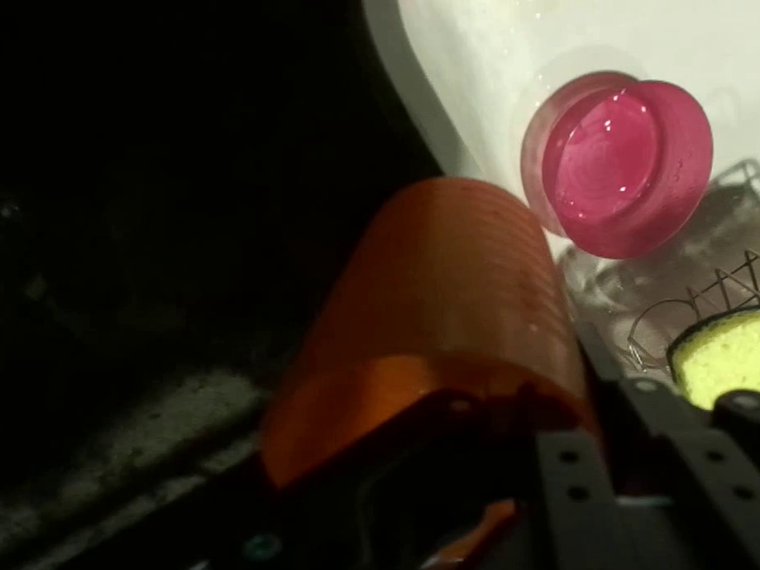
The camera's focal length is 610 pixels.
Q1. What's the z-distance of the pink bowl @ (618,137) from the camera?
A1. 43.4 centimetres

Q2. What does the pink bowl @ (618,137) measure across?
A2. 13.2 centimetres

